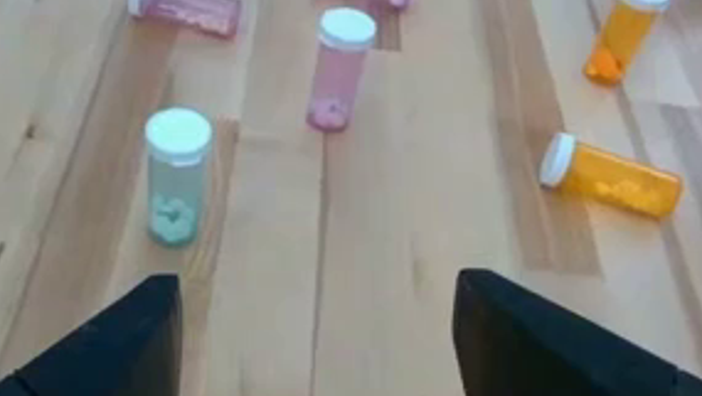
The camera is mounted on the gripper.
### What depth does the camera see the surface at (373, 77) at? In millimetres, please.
459 mm.

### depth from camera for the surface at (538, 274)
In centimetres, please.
38.2 cm.

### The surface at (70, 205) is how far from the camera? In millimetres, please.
354 mm.

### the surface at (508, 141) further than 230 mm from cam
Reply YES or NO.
YES.

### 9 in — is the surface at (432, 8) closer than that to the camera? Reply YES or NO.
NO.

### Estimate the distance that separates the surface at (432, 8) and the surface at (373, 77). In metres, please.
0.088 m.

